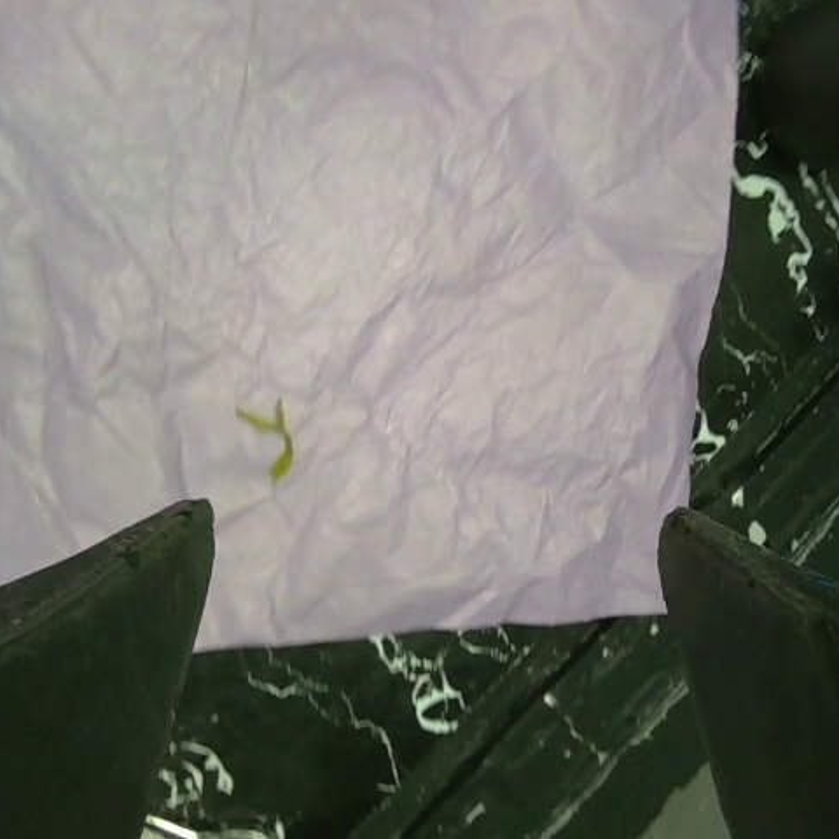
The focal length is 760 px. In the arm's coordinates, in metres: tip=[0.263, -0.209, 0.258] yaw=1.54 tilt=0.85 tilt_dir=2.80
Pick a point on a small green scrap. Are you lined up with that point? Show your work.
Small green scrap: pixel (270, 423)
Spot straight below the gripper: (279, 427)
Gap right in the image ≈ -0.004 m
Gap up in the image ≈ 0.002 m
Image right, in the arm's axes = (cos(yaw), sin(yaw)) = (cos(1.54), sin(1.54)) = (0.031, 1.000)
Image up, in the arm's axes = (-sin(yaw), cos(yaw)) = (-1.000, 0.031)
Move = gap right × image right + gap up × image up = -0.004 × (0.031, 1.000) + 0.002 × (-1.000, 0.031) = (-0.002, -0.004) m
Goal = tip + move = (0.263, -0.209) + (-0.002, -0.004) = (0.261, -0.213) m
Length of the move = √((-0.002)² + (-0.004)²) = 0.004 m
Lined up (within 0.02 m)? 0.004 < 0.02, so yes
